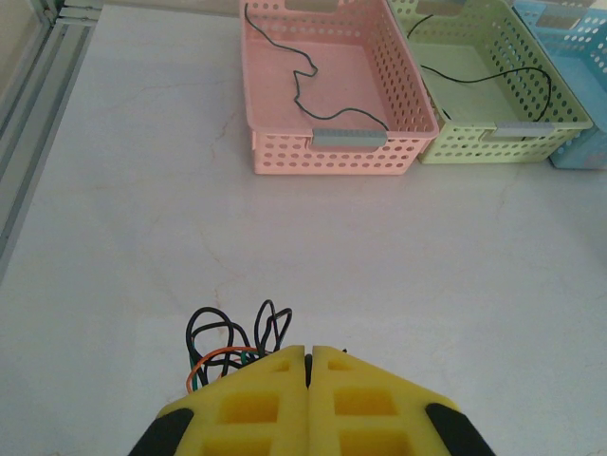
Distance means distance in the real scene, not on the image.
Straight-line distance, point <106, 298> to point <571, 402>: 0.452 m.
Point <571, 402> is at a depth of 0.356 m.
Out of point <386, 412> and point <106, 298>, closest to the camera is point <386, 412>.
The camera sees point <211, 264> at a depth of 0.375 m.
In camera coordinates, point <489, 141> has a depth of 0.452 m.
Measured from the camera, point <207, 294> is 0.358 m away.
Measured from the camera, point <386, 196> is 0.453 m away.
